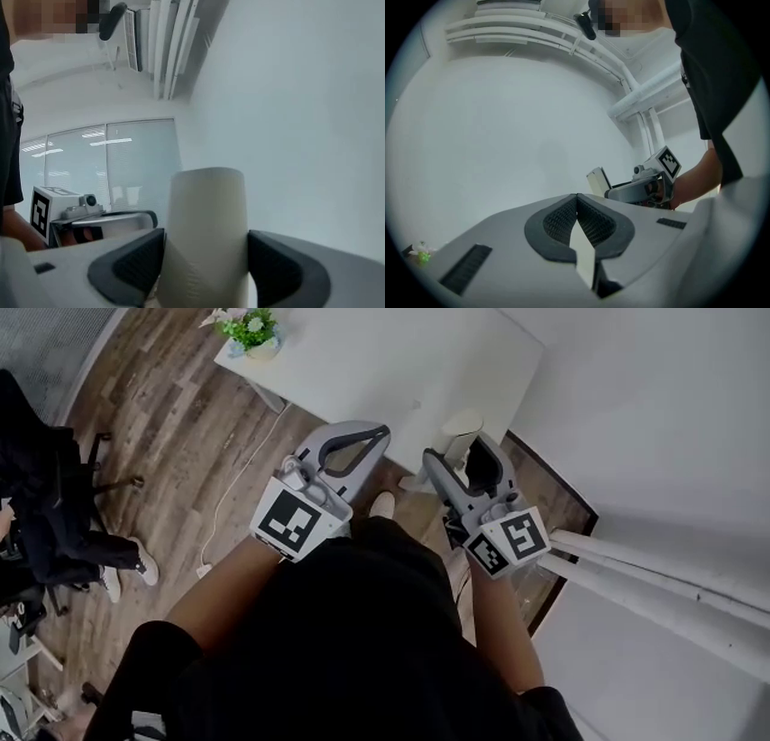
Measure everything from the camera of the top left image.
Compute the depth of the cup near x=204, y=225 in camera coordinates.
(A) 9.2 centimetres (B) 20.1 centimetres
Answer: (A) 9.2 centimetres
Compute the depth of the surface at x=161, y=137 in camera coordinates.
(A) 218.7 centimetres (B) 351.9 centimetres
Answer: (A) 218.7 centimetres
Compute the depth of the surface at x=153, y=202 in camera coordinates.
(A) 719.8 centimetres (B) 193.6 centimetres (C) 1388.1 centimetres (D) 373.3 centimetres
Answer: (B) 193.6 centimetres
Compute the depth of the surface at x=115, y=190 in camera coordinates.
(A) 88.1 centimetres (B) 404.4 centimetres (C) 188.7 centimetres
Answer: (C) 188.7 centimetres
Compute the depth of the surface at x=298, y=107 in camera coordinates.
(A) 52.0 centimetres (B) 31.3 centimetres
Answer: (A) 52.0 centimetres
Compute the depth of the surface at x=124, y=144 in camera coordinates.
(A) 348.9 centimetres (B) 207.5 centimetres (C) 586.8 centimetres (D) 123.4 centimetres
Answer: (B) 207.5 centimetres
